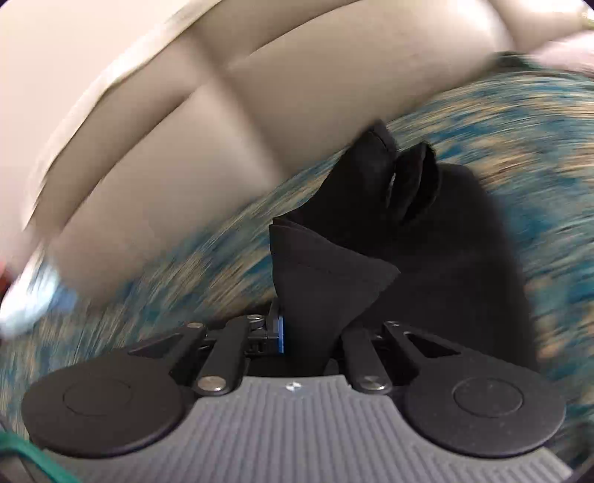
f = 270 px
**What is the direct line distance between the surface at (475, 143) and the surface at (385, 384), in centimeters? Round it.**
27

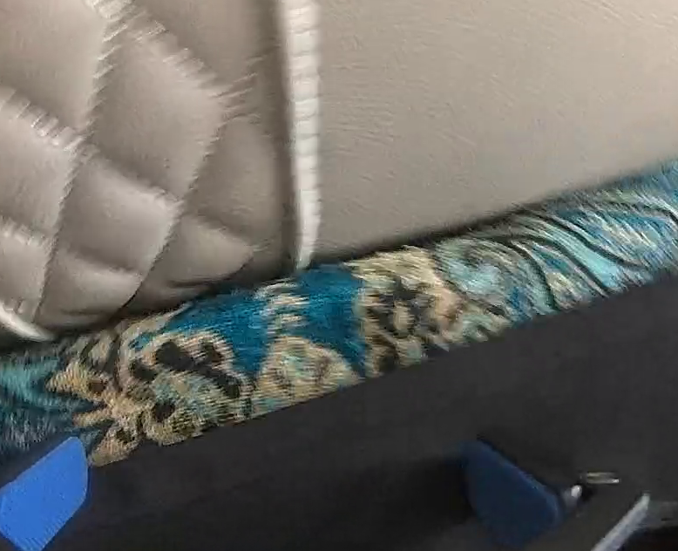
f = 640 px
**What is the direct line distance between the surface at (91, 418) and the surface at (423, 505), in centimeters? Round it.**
8

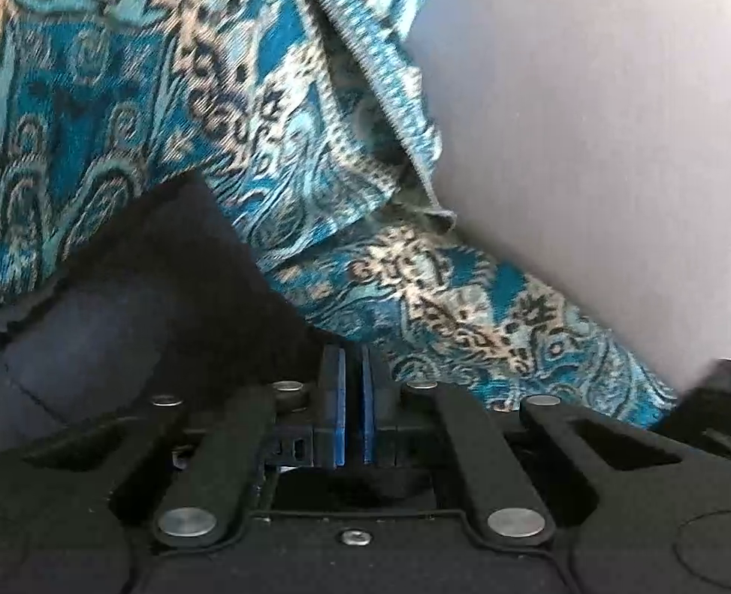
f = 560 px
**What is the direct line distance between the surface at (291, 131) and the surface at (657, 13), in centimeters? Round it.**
19

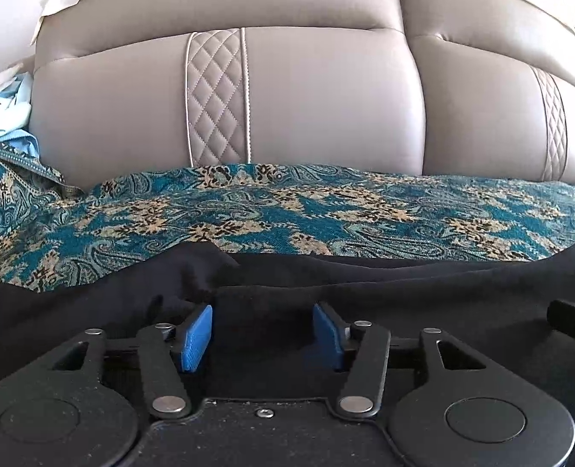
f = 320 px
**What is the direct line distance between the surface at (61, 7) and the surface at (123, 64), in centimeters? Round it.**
22

